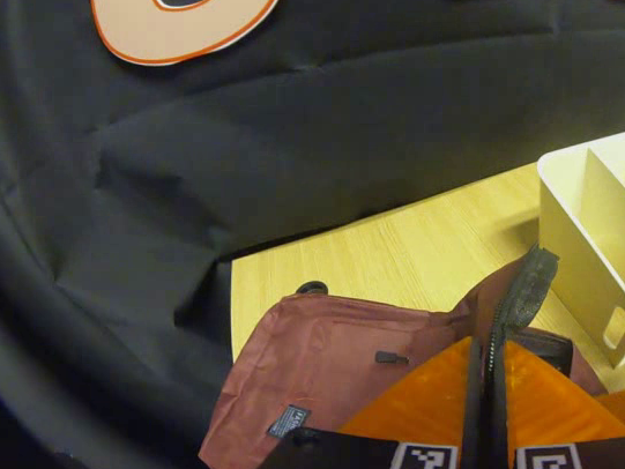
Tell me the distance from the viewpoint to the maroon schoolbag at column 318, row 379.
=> Close to 37.0cm.
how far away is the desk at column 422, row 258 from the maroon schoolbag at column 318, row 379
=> Approximately 29.3cm.
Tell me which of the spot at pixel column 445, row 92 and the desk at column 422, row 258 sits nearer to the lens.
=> Looks like the spot at pixel column 445, row 92.
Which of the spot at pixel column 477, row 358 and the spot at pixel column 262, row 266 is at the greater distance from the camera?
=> The spot at pixel column 262, row 266 is farther.
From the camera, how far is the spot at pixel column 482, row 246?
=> 53.1cm from the camera.
